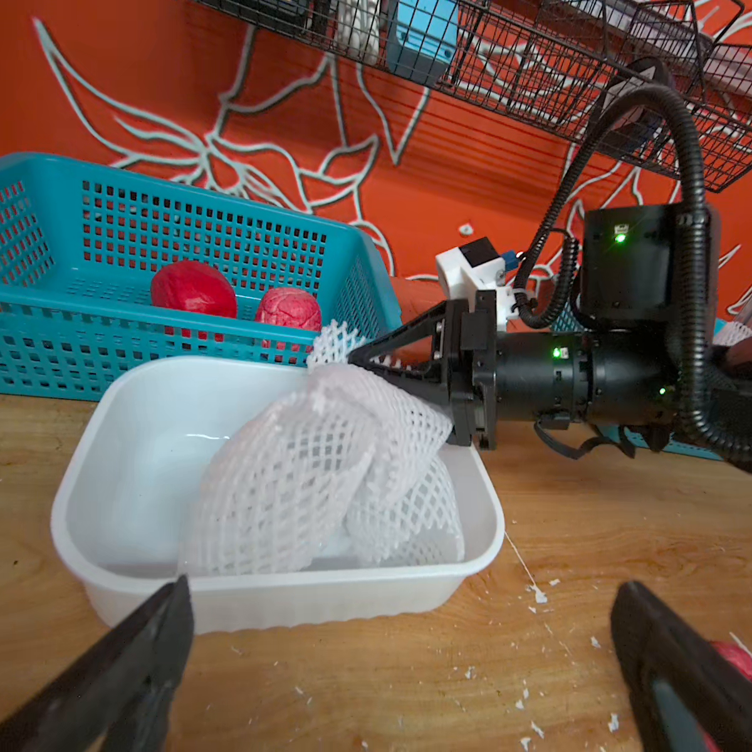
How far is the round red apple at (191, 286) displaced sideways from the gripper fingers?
7.3 in left

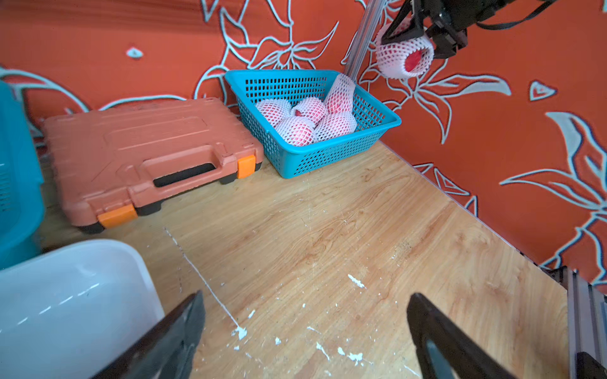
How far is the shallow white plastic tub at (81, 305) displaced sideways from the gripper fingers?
9.3 in left

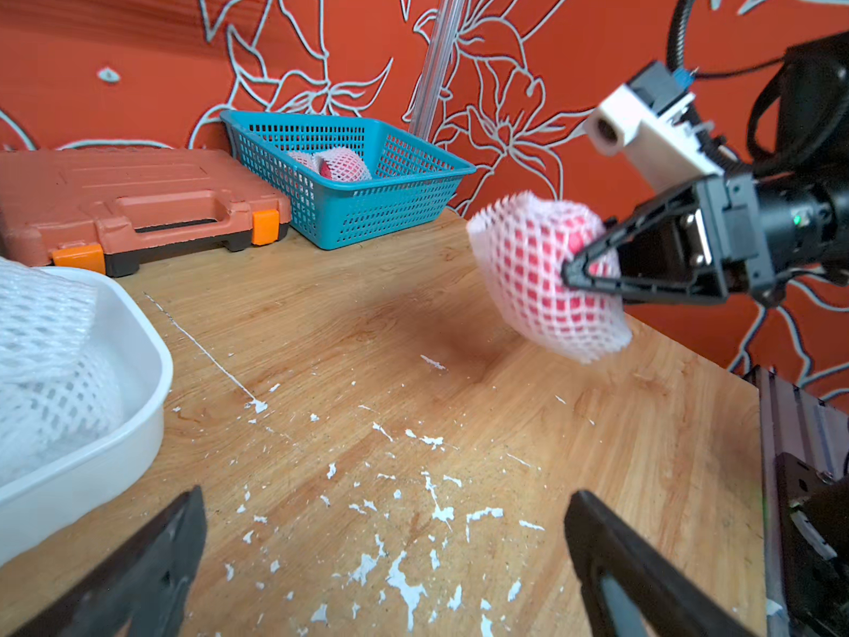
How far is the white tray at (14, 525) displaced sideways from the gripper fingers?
6.7 in left

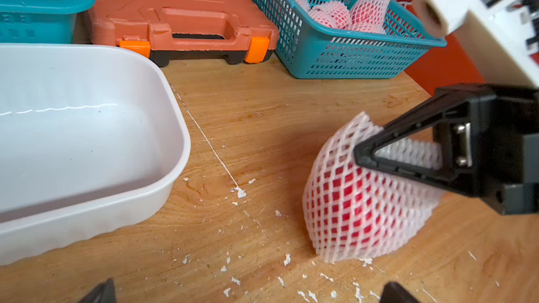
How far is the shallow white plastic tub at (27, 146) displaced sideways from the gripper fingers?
7.8 in left

